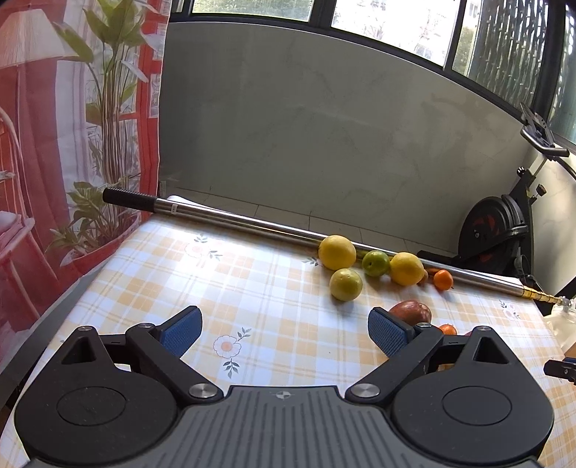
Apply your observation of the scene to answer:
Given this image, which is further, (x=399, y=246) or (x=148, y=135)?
(x=399, y=246)

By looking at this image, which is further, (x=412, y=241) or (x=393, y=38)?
(x=412, y=241)

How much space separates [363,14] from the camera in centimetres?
108.1

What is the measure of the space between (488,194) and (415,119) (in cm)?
67.8

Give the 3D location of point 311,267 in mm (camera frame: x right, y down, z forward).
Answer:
(37, 54, 444)

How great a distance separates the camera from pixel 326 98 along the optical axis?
1236 mm

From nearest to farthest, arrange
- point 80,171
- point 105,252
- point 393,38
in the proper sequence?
point 80,171, point 105,252, point 393,38

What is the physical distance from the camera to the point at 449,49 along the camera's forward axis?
108.2cm

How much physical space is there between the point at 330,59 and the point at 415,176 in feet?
2.495

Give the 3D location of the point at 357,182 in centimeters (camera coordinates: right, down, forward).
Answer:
(37.8, -28.1, 144.9)

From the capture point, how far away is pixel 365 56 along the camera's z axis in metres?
1.094

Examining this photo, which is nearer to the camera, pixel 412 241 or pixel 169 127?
pixel 169 127

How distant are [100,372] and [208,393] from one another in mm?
34

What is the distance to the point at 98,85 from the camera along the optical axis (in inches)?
19.60

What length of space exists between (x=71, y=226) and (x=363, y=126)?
1.308m

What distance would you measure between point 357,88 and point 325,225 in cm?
76.4

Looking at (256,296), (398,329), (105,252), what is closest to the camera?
(398,329)

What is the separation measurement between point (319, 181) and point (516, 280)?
43.40 inches

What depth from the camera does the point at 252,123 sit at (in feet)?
4.398

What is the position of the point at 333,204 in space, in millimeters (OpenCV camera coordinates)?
(258, -167, 1538)

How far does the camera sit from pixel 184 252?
0.407m

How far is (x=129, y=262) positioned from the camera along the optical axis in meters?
0.360

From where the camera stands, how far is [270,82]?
4.004 ft
